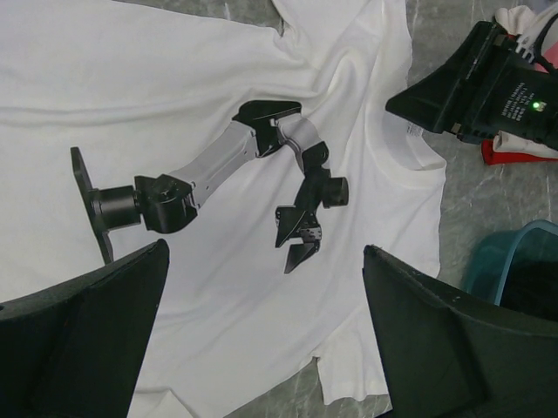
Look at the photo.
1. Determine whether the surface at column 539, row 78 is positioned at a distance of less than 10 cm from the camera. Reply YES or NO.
NO
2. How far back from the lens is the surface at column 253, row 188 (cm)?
Around 37.9 cm.
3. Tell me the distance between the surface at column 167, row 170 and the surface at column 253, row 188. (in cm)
I'd say 9.3 cm.
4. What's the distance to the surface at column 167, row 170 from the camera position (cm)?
Maybe 33.9 cm.
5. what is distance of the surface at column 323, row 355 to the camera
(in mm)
Somewhere near 431 mm.
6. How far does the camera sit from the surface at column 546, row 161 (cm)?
About 62.2 cm.
